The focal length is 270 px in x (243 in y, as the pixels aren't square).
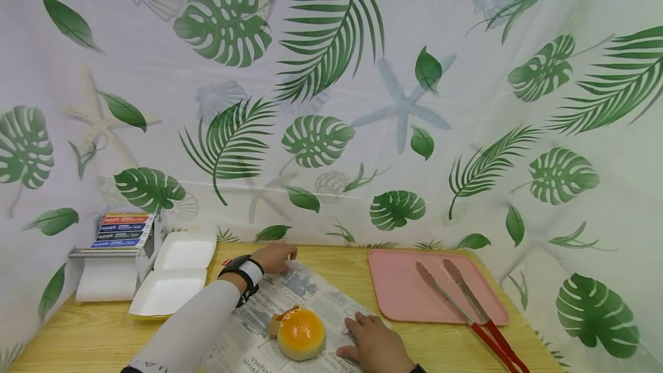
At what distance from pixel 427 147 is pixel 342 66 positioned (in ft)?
0.860

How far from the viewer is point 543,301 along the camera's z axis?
582 millimetres

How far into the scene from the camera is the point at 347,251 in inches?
29.48

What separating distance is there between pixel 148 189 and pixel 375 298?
60.1 cm

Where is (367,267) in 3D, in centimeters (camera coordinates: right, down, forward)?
(11.7, 23.6, 70.3)

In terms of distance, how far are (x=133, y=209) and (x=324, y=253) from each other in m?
0.488

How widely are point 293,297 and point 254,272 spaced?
170 millimetres

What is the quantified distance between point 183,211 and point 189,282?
192 mm

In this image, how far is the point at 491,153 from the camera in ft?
2.000

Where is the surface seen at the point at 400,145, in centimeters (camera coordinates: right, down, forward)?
(16.6, -9.6, 57.2)

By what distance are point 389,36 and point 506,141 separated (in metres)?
0.376

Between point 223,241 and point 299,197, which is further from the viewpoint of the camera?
point 223,241

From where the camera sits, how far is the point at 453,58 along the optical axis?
474 mm

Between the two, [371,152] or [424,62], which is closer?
[424,62]

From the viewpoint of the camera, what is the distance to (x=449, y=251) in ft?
2.670

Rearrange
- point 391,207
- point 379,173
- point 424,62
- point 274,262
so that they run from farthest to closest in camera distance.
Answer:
point 391,207, point 379,173, point 274,262, point 424,62

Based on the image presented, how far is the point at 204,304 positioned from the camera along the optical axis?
1.212 feet

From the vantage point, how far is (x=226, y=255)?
2.309ft

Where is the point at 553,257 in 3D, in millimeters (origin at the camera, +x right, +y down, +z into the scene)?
(485, 168, 562)

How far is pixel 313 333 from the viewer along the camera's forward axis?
19.86 inches

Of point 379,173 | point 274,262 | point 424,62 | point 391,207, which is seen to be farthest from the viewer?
point 391,207

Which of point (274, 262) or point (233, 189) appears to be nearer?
point (274, 262)

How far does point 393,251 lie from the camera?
753mm
